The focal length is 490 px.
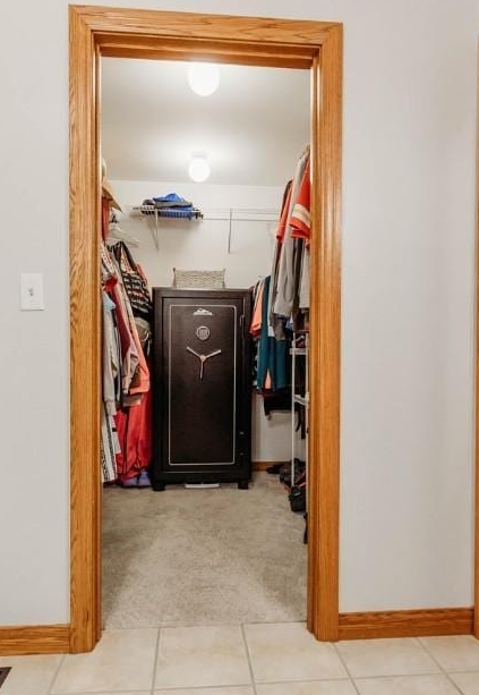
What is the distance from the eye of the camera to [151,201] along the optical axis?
3925 millimetres

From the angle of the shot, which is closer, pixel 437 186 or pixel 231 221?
pixel 437 186

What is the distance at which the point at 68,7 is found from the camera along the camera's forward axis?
1595 millimetres

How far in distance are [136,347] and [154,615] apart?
128 centimetres

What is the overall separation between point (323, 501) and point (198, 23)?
5.31ft

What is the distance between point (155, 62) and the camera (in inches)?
98.8

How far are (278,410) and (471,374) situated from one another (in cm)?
243

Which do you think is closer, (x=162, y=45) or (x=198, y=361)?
(x=162, y=45)

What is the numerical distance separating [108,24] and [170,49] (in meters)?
0.21

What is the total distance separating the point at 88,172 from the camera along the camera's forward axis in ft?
5.22

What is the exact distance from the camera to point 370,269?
5.60 feet

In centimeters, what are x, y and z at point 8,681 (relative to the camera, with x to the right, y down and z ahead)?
(-69, 100, 139)

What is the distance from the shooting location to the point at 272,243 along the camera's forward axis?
4.39 meters

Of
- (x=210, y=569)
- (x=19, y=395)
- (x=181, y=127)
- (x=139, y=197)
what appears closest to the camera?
(x=19, y=395)

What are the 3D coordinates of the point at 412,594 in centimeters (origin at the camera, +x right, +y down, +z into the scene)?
(60, 86, 169)

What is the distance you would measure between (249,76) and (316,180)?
1257 mm

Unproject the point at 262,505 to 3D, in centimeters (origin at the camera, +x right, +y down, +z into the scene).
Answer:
(15, 104, 320)

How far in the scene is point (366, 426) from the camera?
5.55ft

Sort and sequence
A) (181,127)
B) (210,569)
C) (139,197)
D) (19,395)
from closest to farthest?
(19,395)
(210,569)
(181,127)
(139,197)

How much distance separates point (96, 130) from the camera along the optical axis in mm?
1644

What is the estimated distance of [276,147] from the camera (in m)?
3.52

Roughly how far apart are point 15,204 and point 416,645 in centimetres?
196

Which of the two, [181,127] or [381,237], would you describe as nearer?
[381,237]
